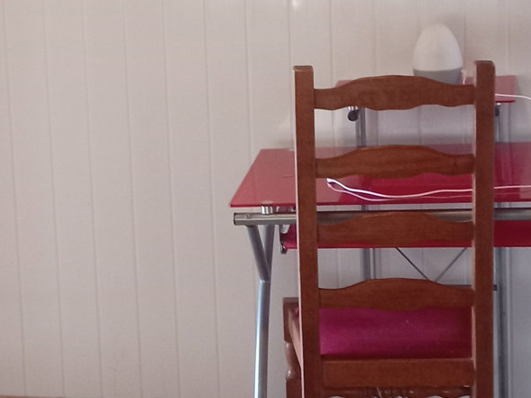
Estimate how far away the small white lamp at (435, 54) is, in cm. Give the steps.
Endpoints: (440, 23), (440, 82)
True span ≈ 12.7 cm
Span in the image = 82 − 23 = 59 px
Focal length ≈ 1500 px
Depth = focal length × true span / span in the image = 1500 × 12.7 / 59 = 322.9 cm
